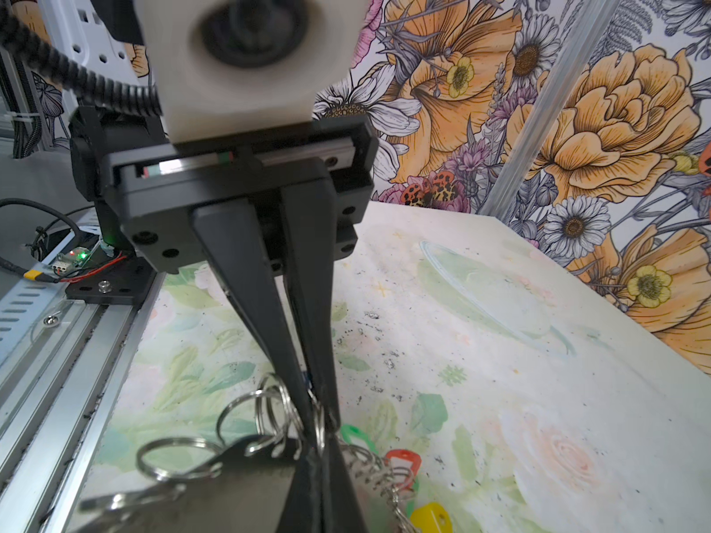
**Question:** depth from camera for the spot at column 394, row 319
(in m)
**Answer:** Approx. 0.374 meters

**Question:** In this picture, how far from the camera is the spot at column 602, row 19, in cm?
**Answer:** Approx. 66.9 centimeters

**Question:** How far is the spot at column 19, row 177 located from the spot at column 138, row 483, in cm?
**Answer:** Approx. 51.7 centimeters

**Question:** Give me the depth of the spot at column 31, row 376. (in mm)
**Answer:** Approx. 200 millimeters

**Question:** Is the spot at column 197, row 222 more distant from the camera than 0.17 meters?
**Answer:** No

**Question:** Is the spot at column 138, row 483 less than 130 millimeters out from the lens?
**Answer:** No

